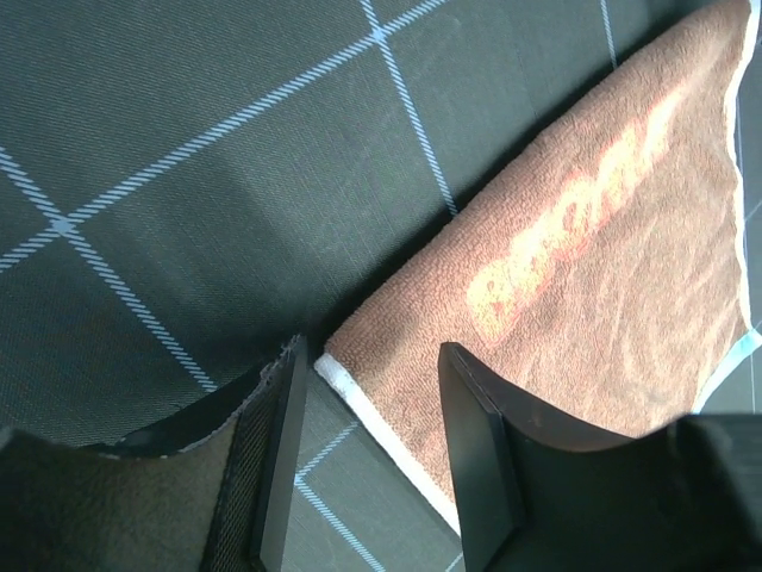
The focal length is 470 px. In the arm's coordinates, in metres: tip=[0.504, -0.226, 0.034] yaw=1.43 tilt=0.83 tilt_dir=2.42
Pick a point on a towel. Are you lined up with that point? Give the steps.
Towel: pixel (588, 274)
Spot straight below the gripper: (365, 342)
Offset right in the image ≈ 0.121 m
Offset up in the image ≈ 0.011 m
Image right, in the arm's axes = (cos(yaw), sin(yaw)) = (cos(1.43), sin(1.43)) = (0.140, 0.990)
Image up, in the arm's axes = (-sin(yaw), cos(yaw)) = (-0.990, 0.140)
Move = offset right × image right + offset up × image up = 0.121 × (0.140, 0.990) + 0.011 × (-0.990, 0.140) = (0.006, 0.121) m
Target = tip + move = (0.504, -0.226) + (0.006, 0.121) = (0.510, -0.105) m
Length of the move = √(0.006² + 0.121²) = 0.121 m
Lined up (within 0.02 m)? 0.121 ≥ 0.02, so no
